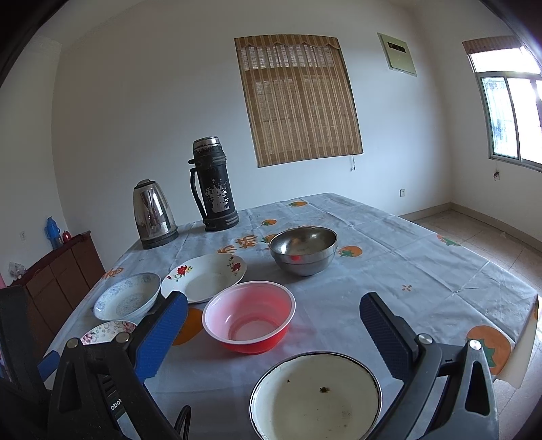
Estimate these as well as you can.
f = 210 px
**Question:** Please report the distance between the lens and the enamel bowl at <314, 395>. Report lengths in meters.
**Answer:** 0.16

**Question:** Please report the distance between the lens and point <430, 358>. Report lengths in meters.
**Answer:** 0.05

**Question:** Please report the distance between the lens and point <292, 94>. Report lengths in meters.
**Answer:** 1.78

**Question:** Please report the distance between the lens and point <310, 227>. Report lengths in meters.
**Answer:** 0.44

